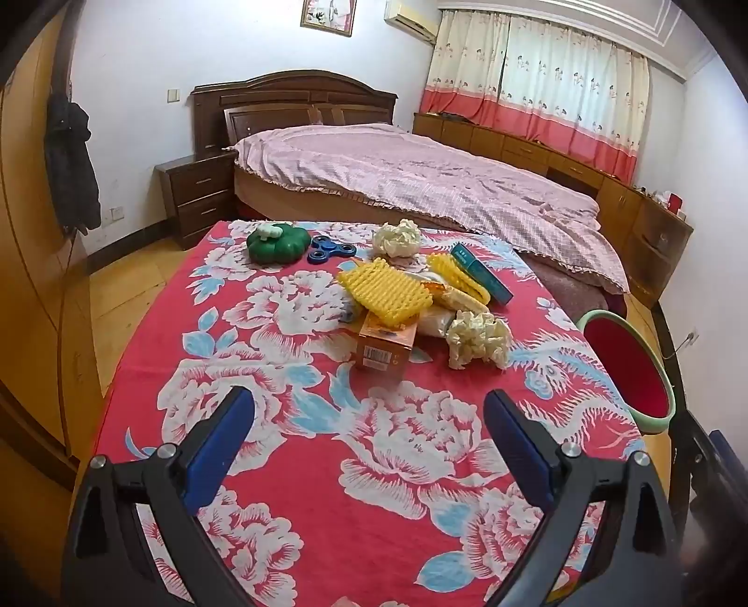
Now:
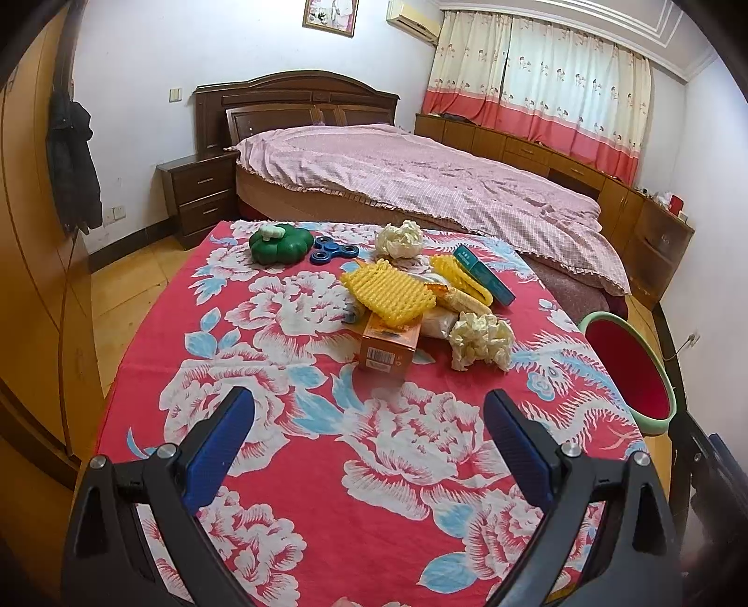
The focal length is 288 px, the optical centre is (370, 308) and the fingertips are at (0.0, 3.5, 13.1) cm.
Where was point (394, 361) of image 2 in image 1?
[390, 359]
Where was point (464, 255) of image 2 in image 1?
[462, 253]
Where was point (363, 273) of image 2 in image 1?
[359, 272]
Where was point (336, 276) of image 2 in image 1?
[333, 275]
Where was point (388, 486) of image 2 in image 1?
[385, 485]
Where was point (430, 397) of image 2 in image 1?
[427, 395]
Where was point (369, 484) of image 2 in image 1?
[365, 483]
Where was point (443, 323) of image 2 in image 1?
[440, 321]
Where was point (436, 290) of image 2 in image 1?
[433, 288]
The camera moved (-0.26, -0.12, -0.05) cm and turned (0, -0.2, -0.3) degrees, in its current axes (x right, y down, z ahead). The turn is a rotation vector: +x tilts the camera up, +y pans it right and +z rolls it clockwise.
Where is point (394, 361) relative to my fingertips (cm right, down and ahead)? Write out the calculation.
Match in image 1: (390, 359)
Lens distortion: small
Corrected for the turn = (390, 359) rotated by (0, 0.2, 0.3) degrees = (391, 359)
Parallax in x = 391 - 394 = -3 px, too small to triangulate
Depth ≈ 23.1 cm
Right of the camera = (x - centre x) · depth / focal length = (394 - 370) · 23.1 / 288 = 1.9 cm
Down from the camera = (y - centre y) · depth / focal length = (361 - 308) · 23.1 / 288 = 4.3 cm
Offset = (right, down, depth) - fingertips = (1.9, 4.3, 23.1) - (0.0, 3.5, 13.1) = (1.9, 0.8, 10.0) cm
If I closed now, would that point be between the fingertips? no
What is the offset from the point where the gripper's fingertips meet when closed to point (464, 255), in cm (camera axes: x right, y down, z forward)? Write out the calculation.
Match in image 1: (462, 253)
Lens distortion: small
Corrected for the turn = (462, 253) rotated by (0, 0.2, 0.3) degrees = (463, 253)
Parallax in y = 253 - 255 = -2 px, too small to triangulate
Depth ≈ 32.1 cm
Right of the camera ≈ 11.1 cm
Down from the camera ≈ -6.3 cm
Offset = (right, down, depth) - fingertips = (11.1, -6.3, 32.1) - (0.0, 3.5, 13.1) = (11.1, -9.8, 19.0) cm
If I closed now, would that point be between the fingertips? no
